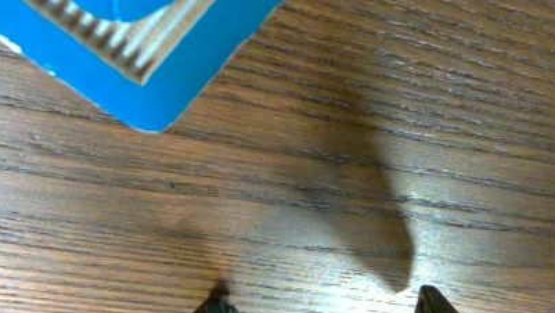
**Question:** am i right that the spot at pixel 475,53 is further from camera than the spot at pixel 462,288
Format: JSON
**Answer:** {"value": false}

**Question:** Give the depth of the spot at pixel 179,277 relative to the camera. I need it in m. Format: JSON
**Answer:** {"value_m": 0.092}

**Question:** Estimate, in the real 3D scene, the distance from the spot at pixel 451,150 to the spot at pixel 547,144. I need it in m. Format: JSON
**Answer:** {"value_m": 0.020}

**Question:** How long would a straight line from the spot at pixel 462,288 to the spot at pixel 415,292 be in m? Format: JSON
**Answer:** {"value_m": 0.012}

**Question:** If I'm looking through this camera, how far away is the spot at pixel 547,144 in m? Format: JSON
**Answer:** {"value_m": 0.084}

